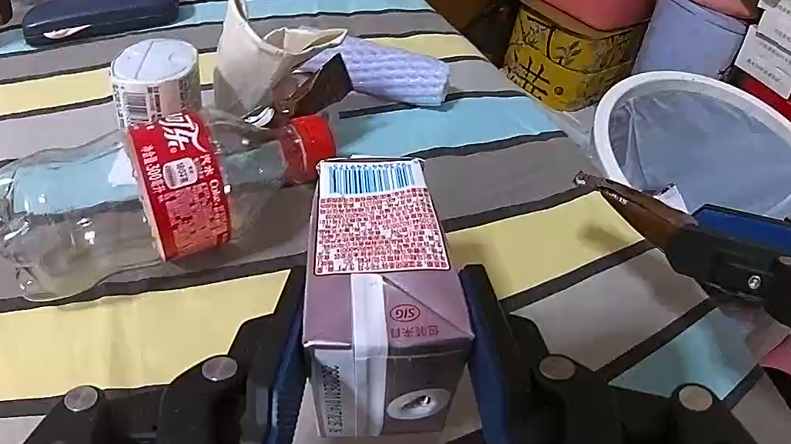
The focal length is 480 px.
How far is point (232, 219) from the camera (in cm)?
18.8
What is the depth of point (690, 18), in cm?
67.9
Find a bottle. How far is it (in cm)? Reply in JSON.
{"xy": [175, 187], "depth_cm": 16.6}
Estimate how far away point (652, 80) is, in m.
0.390
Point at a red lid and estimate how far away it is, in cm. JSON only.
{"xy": [312, 131], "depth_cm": 21.9}
